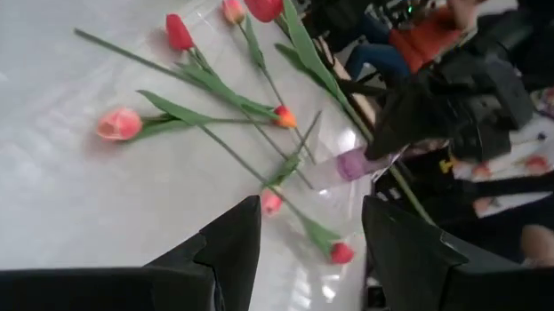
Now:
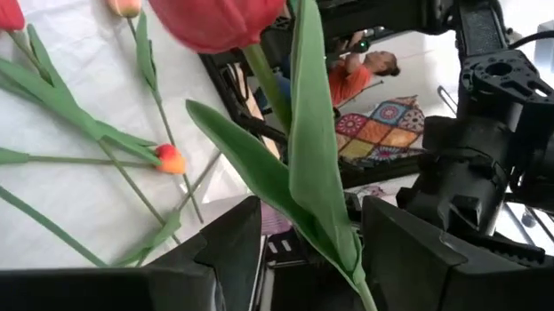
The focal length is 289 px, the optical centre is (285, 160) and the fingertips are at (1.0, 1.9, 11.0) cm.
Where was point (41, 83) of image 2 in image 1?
[206, 75]
